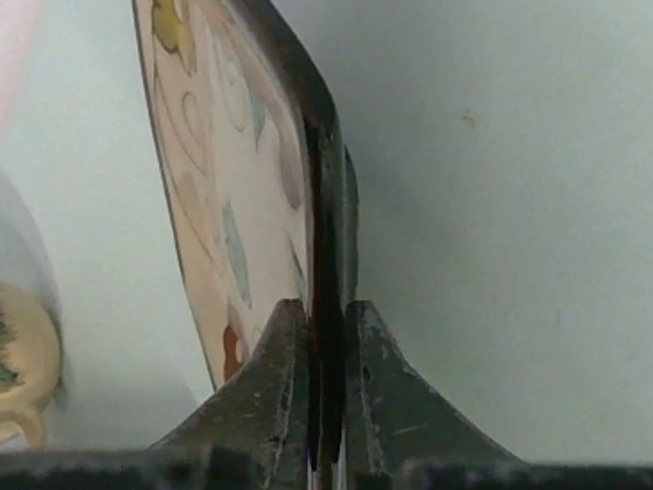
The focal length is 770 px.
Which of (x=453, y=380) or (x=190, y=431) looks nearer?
(x=190, y=431)

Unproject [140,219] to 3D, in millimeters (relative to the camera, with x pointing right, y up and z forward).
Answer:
(-99, 14, 413)

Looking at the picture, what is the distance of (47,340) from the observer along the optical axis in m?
0.459

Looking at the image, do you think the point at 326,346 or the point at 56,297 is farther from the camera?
the point at 56,297

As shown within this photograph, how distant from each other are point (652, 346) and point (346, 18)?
171mm

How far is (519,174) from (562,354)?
59 millimetres

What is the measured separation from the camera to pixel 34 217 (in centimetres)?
50.6

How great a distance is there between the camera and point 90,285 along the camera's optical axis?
45.0 cm

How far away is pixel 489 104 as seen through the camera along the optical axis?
259 millimetres

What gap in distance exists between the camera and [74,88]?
468mm

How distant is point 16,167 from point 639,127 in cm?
42.9

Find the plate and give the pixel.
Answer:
[220, 138]

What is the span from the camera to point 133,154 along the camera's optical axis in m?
0.420

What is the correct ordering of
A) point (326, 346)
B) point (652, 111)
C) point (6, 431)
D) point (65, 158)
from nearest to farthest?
point (326, 346), point (652, 111), point (6, 431), point (65, 158)

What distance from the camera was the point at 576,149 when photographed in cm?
23.7

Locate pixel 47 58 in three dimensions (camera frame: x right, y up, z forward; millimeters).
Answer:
(-181, 121, 496)

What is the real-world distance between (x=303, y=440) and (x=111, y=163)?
14.38 inches

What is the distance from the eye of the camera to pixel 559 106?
0.790 feet
